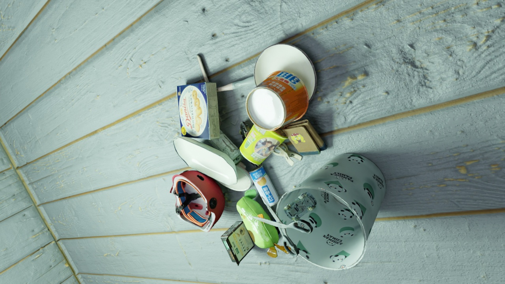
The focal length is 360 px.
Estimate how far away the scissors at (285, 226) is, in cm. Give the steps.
Opposite edges: (262, 200), (312, 228)
True size parallel to the image plane ~ 14.4 cm
Size in the image = sqrt((312 - 262)**2 + (228 - 200)**2) = 57 px
Depth = focal length * true size / size in the image = 360 * 14.4 / 57 = 90.9 cm
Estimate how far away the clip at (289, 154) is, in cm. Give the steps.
Opposite edges: (280, 144), (300, 160)
True size parallel to the image plane ~ 8.0 cm
Size in the image = sqrt((300 - 280)**2 + (160 - 144)**2) = 26 px
Depth = focal length * true size / size in the image = 360 * 8.0 / 26 = 110.8 cm
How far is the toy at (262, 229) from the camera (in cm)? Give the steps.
Opposite edges: (244, 194), (277, 256)
True size parallel to the image plane ~ 23.9 cm
Size in the image = sqrt((277 - 244)**2 + (256 - 194)**2) = 70 px
Depth = focal length * true size / size in the image = 360 * 23.9 / 70 = 122.9 cm
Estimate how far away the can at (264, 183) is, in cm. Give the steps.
Opposite edges: (255, 168), (274, 205)
True size parallel to the image plane ~ 13.5 cm
Size in the image = sqrt((274 - 255)**2 + (205 - 168)**2) = 42 px
Depth = focal length * true size / size in the image = 360 * 13.5 / 42 = 115.7 cm
